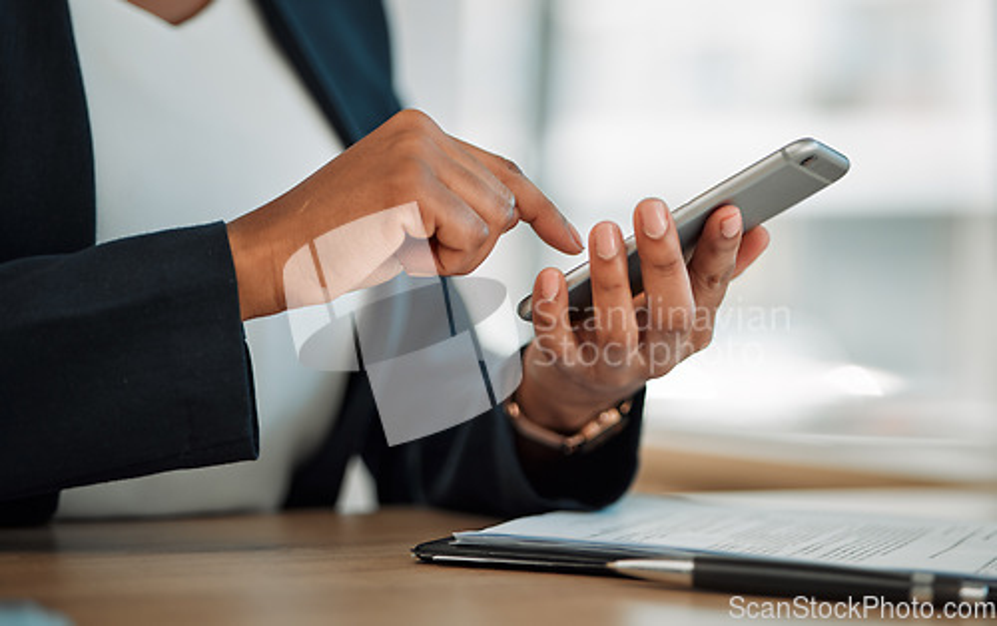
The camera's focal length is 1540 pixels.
Estimate how far from the lens the smartphone located at <738, 190> is. Measure in mm.
590 mm
Can you tell me which is farther away, the spot at pixel <76, 327> or the spot at pixel <543, 465>?
the spot at pixel <543, 465>
What's the distance to the spot at pixel <160, 489> from the camera position? Measure in mm.
702 mm
